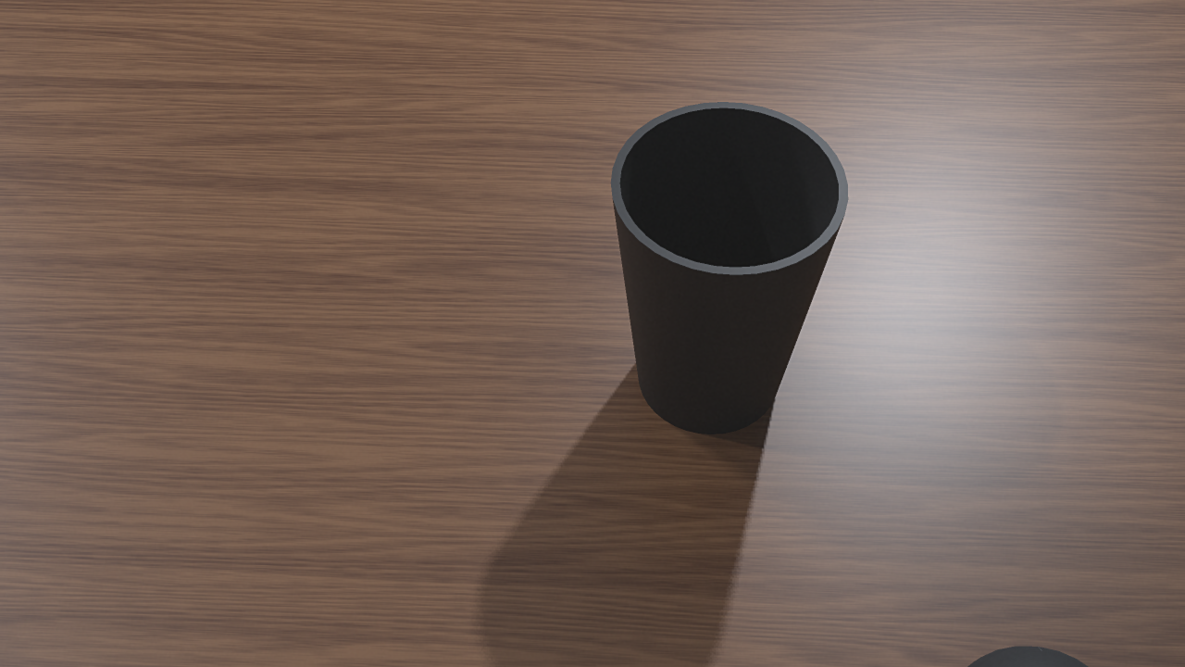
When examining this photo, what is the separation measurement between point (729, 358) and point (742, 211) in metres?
0.062

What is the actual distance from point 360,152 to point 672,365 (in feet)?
0.660

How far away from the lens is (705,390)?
0.498 metres

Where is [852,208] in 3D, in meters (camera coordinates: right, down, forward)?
(0.110, -0.053, 0.596)

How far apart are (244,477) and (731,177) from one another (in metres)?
0.207

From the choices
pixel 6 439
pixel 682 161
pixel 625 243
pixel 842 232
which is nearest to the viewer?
pixel 625 243

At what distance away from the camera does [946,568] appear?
0.492 m

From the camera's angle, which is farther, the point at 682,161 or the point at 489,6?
the point at 489,6

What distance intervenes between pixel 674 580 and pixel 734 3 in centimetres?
31.1

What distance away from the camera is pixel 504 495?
0.510 metres

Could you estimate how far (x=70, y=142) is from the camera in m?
0.620

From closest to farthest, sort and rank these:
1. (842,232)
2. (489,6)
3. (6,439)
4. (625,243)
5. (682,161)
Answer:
(625,243), (682,161), (6,439), (842,232), (489,6)

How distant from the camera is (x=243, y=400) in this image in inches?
21.10

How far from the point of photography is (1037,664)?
1.356 ft

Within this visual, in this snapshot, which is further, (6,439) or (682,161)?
(6,439)

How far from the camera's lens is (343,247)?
0.583 meters

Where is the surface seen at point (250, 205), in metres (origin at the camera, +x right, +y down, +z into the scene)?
(-0.145, -0.054, 0.597)

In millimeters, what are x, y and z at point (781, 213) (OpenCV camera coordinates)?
(67, -43, 501)

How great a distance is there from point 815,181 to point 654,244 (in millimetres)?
70

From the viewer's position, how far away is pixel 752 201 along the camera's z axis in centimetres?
50.6

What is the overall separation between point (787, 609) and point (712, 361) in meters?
0.089

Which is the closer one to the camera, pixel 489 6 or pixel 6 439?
pixel 6 439

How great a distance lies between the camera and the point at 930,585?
48.8cm
